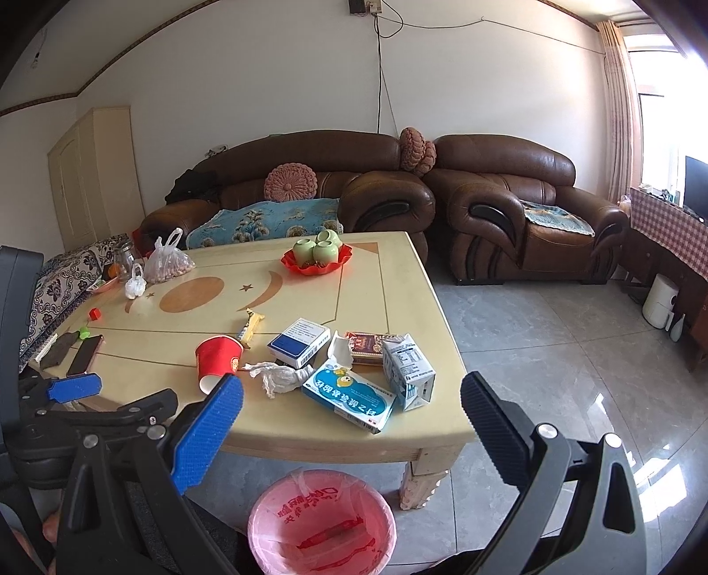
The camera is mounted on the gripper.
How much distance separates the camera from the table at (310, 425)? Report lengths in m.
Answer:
0.33 meters
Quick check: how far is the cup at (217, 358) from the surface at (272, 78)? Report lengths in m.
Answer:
2.31 meters
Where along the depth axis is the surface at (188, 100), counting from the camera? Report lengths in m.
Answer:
1.66 meters
